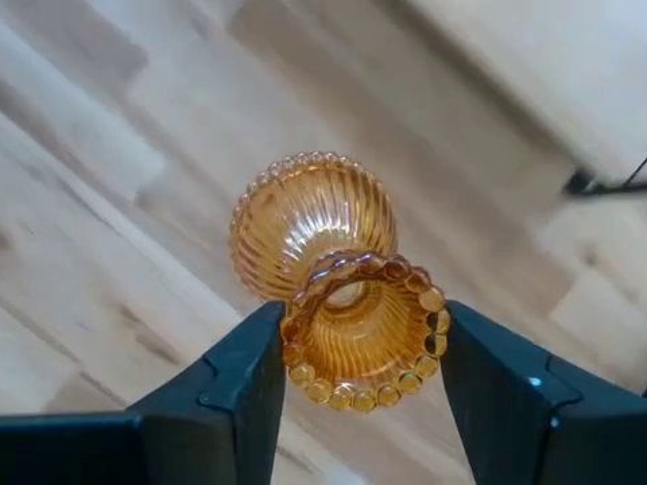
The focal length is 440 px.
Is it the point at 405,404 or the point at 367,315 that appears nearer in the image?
the point at 367,315

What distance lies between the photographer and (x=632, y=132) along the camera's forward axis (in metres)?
0.248

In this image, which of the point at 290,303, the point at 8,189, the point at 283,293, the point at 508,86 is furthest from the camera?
the point at 8,189

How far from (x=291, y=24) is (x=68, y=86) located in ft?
0.488

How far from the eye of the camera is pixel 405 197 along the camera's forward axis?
290mm

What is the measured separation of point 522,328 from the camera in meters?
0.295

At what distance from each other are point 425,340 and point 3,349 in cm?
29.5

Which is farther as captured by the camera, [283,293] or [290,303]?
[283,293]

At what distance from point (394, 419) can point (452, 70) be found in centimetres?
23.6

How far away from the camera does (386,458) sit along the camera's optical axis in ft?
0.960

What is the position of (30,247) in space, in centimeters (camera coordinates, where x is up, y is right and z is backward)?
(-0.3, -18.8, -27.8)

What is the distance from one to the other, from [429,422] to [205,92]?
26.4 centimetres

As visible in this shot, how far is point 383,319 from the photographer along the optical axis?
11.0 centimetres

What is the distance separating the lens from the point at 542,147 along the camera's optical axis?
293 mm

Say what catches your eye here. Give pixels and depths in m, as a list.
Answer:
- amber holder [339,275]: 0.096 m
- worktop [35,202]: 0.278 m

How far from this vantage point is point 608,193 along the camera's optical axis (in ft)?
0.835

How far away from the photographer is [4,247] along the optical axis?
27.7 cm

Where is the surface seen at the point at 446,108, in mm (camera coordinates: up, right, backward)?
(89, 82, -290)
